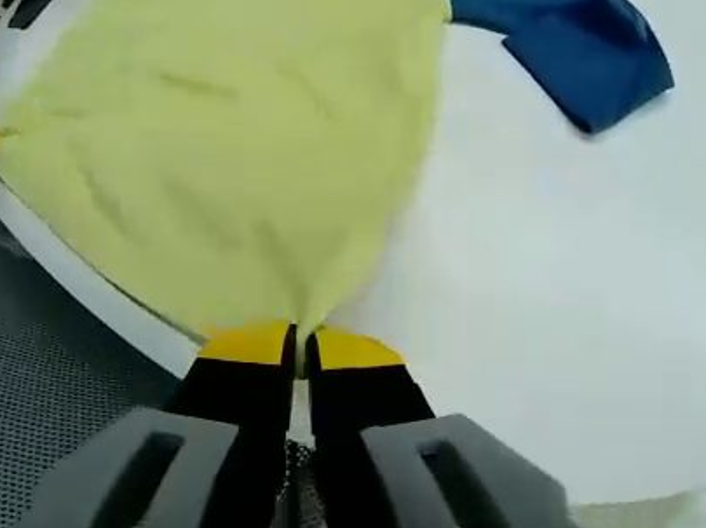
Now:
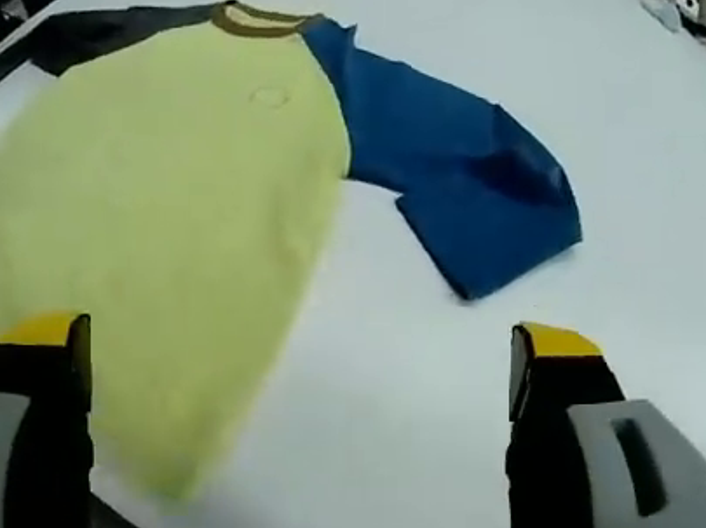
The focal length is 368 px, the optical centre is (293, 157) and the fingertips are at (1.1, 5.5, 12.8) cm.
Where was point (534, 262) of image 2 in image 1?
[638, 102]
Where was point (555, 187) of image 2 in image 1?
[642, 35]
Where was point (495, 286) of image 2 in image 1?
[611, 122]
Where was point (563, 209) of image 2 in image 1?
[654, 56]
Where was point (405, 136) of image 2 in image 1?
out of view
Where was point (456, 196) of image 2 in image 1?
[558, 38]
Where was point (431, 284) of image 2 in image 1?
[552, 118]
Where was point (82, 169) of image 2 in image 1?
[160, 55]
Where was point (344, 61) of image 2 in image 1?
out of view
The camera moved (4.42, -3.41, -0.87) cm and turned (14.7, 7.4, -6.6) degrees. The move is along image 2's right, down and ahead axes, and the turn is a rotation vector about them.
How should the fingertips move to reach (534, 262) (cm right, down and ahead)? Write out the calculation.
In image 1: (638, 102)
Lens distortion: too large to triangulate
Depth by eye ≈ 19.4 cm
Right of the camera ≈ 15.5 cm
Down from the camera ≈ 6.7 cm
From the fingertips = (right, down, depth) − fingertips = (15.5, 6.7, 19.4) − (1.1, 5.5, 12.8) = (14.4, 1.2, 6.6) cm
Between the fingers? no
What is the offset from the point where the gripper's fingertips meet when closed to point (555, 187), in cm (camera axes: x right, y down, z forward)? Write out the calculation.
In image 1: (642, 35)
Lens distortion: too large to triangulate
Depth by eye ≈ 21.5 cm
Right of the camera ≈ 18.8 cm
Down from the camera ≈ 2.1 cm
From the fingertips = (right, down, depth) − fingertips = (18.8, 2.1, 21.5) − (1.1, 5.5, 12.8) = (17.7, -3.4, 8.7) cm
Between the fingers? no
